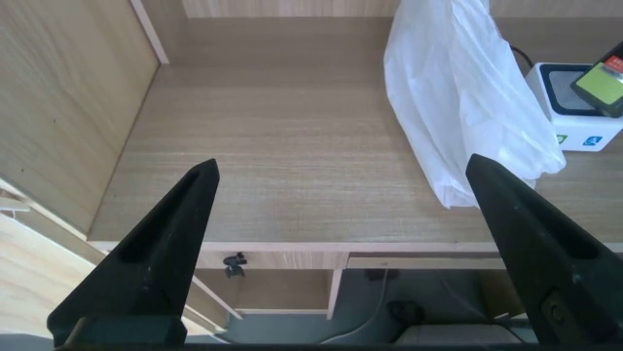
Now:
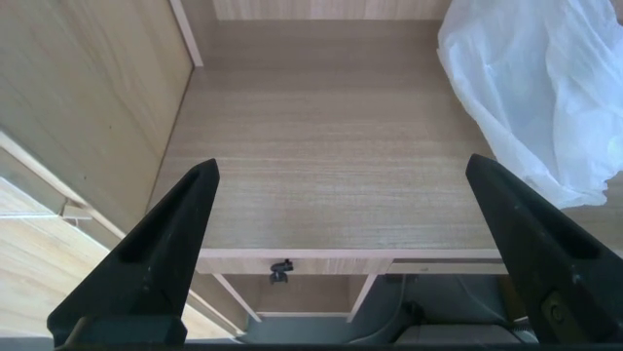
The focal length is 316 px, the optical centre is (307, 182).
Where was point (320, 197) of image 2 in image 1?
[272, 191]
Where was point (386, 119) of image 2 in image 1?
[346, 115]
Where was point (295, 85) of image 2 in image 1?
[258, 81]
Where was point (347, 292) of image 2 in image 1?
[325, 289]
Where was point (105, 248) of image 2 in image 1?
[50, 240]
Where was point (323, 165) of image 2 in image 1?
[278, 160]
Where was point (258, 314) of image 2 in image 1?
[237, 311]
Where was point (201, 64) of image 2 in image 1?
[166, 61]
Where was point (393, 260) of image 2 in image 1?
[349, 254]
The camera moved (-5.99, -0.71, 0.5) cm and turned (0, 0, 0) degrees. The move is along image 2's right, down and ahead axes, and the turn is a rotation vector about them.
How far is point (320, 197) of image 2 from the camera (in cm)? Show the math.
Same point in image 1: (272, 191)
Lens distortion: small
With the camera's turn undone = (272, 191) rotated by (0, 0, 0) degrees = (272, 191)
Parallax in x = 272 - 320 = -48 px
Pixels from centre = 272 - 307 = -35 px
Depth = (focal length × move right - pixels from centre × move ahead) / parallax = (316 × (-5.99) - (-35) × 0.5) / (-48) = (-1892.84 - (-17.5)) / (-48) = -1875.34 / (-48) = 39.1 cm
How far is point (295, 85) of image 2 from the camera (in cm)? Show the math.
Same point in image 1: (258, 81)
Lens distortion: small
With the camera's turn undone = (258, 81) rotated by (0, 0, 0) degrees = (258, 81)
Parallax in x = 258 - 295 = -37 px
Pixels from centre = 258 - 307 = -49 px
Depth = (focal length × move right - pixels from centre × move ahead) / parallax = (316 × (-5.99) - (-49) × 0.5) / (-37) = (-1892.84 - (-24.5)) / (-37) = -1868.34 / (-37) = 50.5 cm
